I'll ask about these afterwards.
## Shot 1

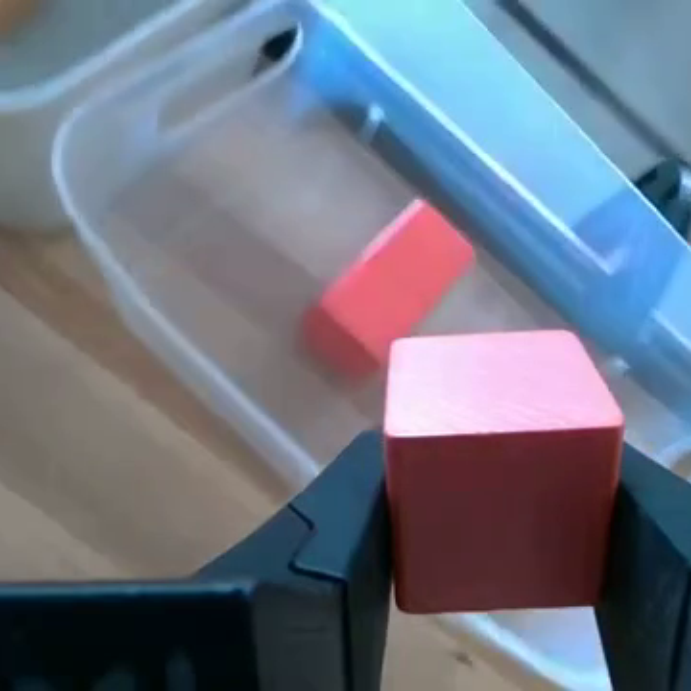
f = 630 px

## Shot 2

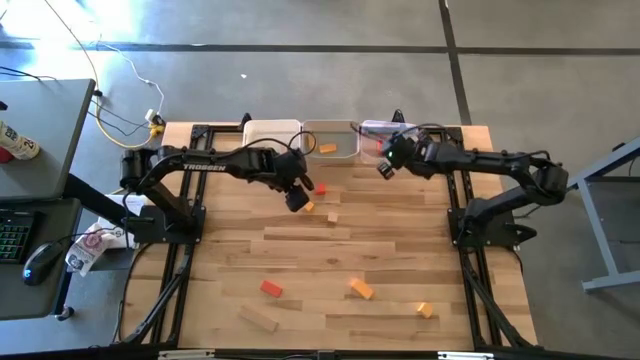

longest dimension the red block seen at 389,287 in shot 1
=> 6.9 centimetres
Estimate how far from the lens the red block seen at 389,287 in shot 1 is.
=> 21.3 centimetres
